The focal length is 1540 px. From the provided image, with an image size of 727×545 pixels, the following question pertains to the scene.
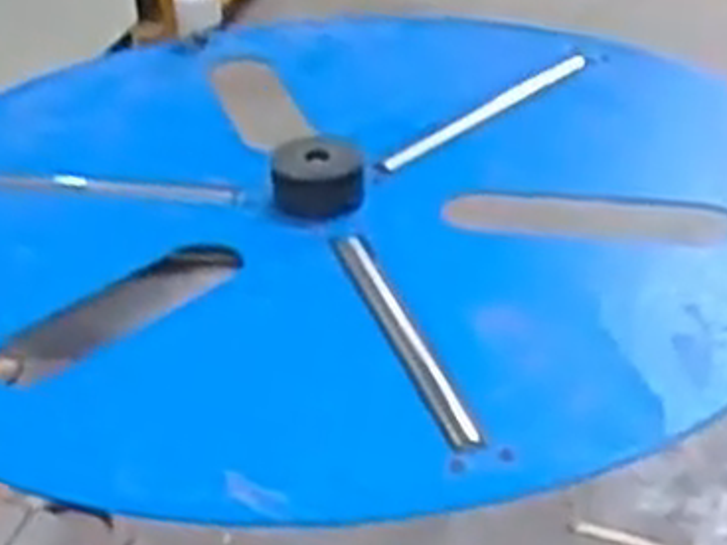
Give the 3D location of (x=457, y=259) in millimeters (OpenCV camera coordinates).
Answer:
(65, -8, 1070)

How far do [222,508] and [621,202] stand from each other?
1.402 feet

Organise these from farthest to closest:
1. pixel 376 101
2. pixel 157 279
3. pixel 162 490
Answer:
pixel 376 101 > pixel 157 279 > pixel 162 490

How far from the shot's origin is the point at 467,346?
3.222 ft

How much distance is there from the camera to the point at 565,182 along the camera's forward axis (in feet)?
3.822

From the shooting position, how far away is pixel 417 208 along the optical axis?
1133mm

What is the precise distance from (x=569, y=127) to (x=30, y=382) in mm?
496

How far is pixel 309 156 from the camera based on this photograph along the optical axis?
1145mm

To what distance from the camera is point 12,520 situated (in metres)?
1.358

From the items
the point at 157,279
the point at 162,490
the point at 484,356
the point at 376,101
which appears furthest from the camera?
the point at 376,101

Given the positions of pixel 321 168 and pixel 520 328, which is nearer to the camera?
pixel 520 328

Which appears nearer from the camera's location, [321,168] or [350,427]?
[350,427]

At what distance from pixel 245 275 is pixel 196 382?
11.9cm

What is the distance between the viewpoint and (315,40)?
1445mm

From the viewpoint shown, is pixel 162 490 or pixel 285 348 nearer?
pixel 162 490

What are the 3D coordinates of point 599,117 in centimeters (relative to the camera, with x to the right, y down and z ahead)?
(19.0, -12.4, 126.2)

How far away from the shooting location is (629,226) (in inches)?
43.52

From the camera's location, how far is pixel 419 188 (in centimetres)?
116.3

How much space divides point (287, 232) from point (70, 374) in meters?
0.207

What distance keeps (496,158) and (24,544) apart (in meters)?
0.540

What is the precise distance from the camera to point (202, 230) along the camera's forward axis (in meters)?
1.130

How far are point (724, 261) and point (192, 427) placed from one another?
381 millimetres

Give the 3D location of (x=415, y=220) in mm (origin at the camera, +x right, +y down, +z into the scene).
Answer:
(38, -37, 1117)
